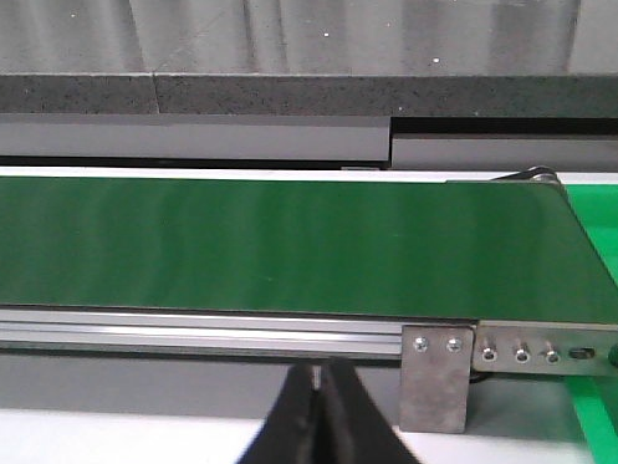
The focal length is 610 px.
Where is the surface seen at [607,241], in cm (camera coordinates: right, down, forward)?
(22.8, 0.8, 46.9)

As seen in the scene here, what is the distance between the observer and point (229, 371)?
0.365m

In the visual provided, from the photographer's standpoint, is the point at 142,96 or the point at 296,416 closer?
the point at 296,416

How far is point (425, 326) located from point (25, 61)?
1.684 feet

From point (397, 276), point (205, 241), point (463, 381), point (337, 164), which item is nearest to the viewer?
point (463, 381)

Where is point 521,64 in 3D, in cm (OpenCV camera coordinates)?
(19.6, -15.5, 56.9)

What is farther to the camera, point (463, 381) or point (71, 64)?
point (71, 64)

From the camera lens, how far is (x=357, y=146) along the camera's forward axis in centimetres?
60.2

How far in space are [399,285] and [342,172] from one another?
309 mm

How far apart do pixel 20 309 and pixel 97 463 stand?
0.086 m

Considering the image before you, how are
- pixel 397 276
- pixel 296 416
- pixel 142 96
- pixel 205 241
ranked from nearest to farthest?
pixel 296 416, pixel 397 276, pixel 205 241, pixel 142 96

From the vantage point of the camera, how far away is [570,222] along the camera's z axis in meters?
0.366

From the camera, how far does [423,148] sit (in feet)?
1.964

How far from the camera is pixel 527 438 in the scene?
314 millimetres

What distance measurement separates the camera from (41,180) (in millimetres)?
432

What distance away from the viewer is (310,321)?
0.295 meters

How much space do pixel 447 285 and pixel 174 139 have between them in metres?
0.383

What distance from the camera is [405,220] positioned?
371mm

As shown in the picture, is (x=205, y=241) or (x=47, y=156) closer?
(x=205, y=241)

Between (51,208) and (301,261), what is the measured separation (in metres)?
0.176

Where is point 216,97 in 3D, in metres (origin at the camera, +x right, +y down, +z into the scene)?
(-0.085, -0.125, 0.572)

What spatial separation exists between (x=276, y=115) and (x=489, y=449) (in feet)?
1.203

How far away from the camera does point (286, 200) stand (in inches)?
15.64
